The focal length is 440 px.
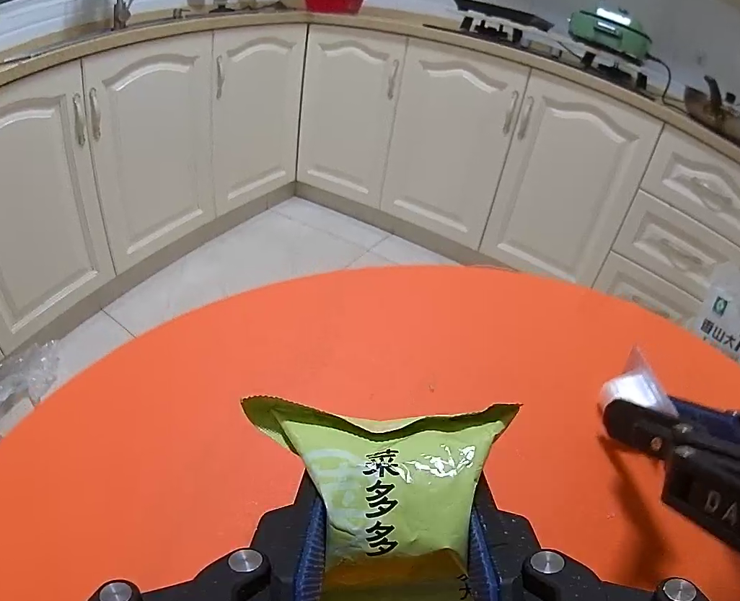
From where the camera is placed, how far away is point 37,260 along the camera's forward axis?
31.64 inches

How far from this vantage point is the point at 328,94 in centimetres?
129.3

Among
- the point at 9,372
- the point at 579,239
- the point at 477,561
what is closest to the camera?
the point at 477,561

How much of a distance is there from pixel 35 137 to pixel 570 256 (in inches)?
53.26

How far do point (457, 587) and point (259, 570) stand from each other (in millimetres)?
49

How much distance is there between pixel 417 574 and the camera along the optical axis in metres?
0.09

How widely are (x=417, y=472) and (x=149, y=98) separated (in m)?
1.04

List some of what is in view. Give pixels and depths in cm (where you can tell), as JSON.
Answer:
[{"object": "small white cup", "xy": [630, 386]}, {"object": "green snack packet", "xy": [402, 494], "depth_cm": 9.2}]

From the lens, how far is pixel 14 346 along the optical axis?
32.04 inches

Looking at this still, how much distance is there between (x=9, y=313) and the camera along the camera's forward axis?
0.78 m

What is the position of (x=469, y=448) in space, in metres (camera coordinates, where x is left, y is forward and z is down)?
(-0.023, 0.100, 0.034)

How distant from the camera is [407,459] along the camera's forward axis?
0.320 ft

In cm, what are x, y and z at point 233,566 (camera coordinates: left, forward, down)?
(2.5, 6.8, 4.6)

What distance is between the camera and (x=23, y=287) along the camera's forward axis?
795 mm

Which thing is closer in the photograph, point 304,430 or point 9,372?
point 304,430

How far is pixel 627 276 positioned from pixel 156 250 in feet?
4.08

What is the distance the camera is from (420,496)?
92 millimetres

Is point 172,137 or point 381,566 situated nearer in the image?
point 381,566
